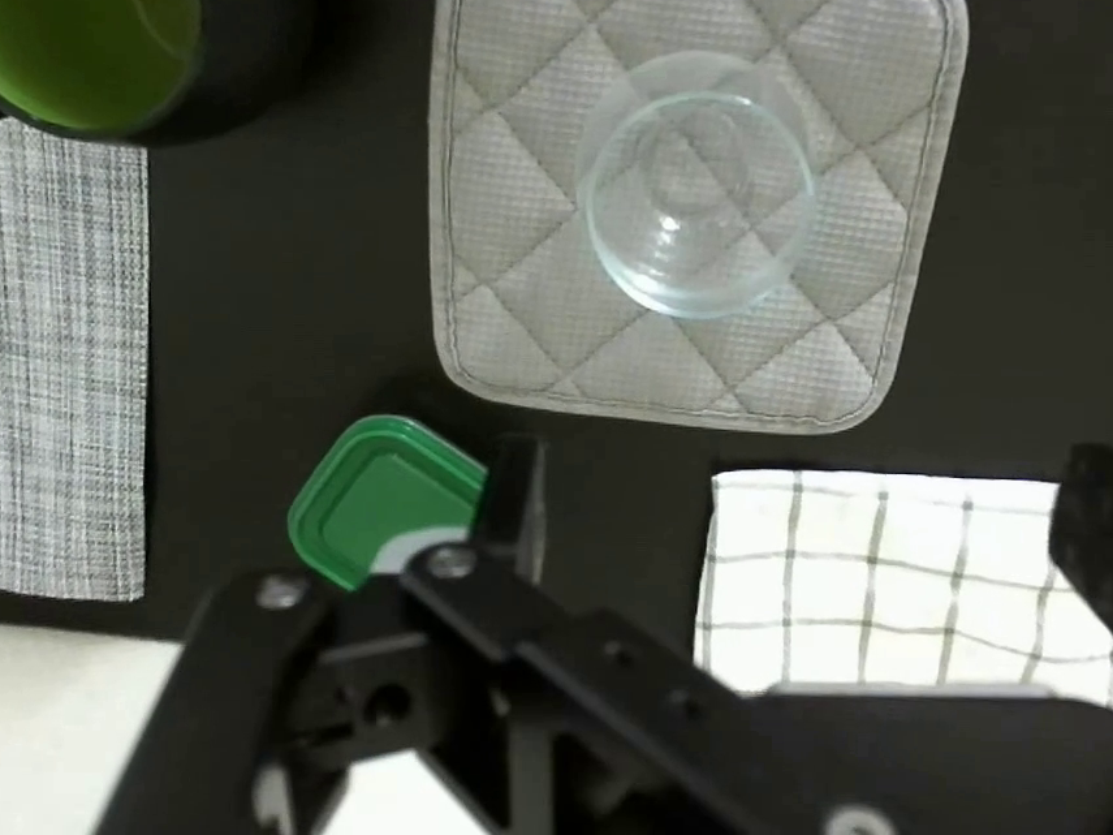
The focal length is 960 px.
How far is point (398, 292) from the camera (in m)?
0.429
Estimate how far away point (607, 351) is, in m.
0.430
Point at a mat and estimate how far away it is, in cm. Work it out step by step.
Position in the image: (669, 374)
Endpoints: (429, 147), (934, 198)
Size in pixels = sqrt((934 - 429)^2 + (198 - 147)^2) = 508 px
True size: about 21.2 cm
Distance from the camera = focal length * true size / size in pixels = 960 * 21.2 / 508 = 40.1 cm
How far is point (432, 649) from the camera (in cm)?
11.1
